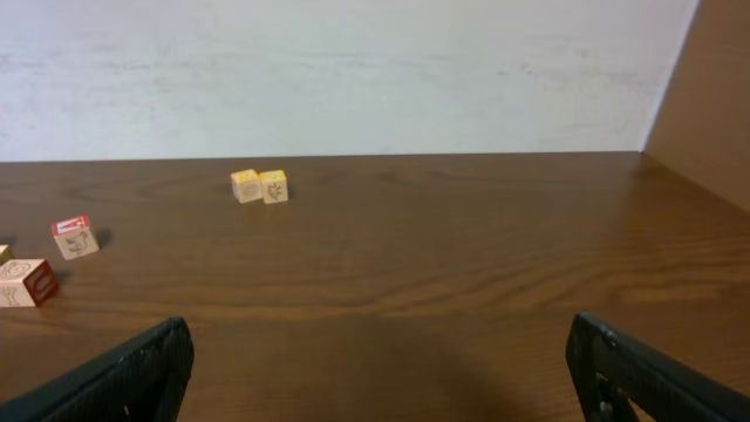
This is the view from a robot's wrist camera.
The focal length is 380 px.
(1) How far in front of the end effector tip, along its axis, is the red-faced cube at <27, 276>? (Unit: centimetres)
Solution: 18.6cm
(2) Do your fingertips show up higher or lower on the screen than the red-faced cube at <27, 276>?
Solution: lower
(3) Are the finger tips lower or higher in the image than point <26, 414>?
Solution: higher
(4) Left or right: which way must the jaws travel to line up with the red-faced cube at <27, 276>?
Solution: left
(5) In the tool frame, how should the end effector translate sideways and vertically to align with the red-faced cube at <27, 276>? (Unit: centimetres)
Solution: left 28.5cm, then down 10.8cm
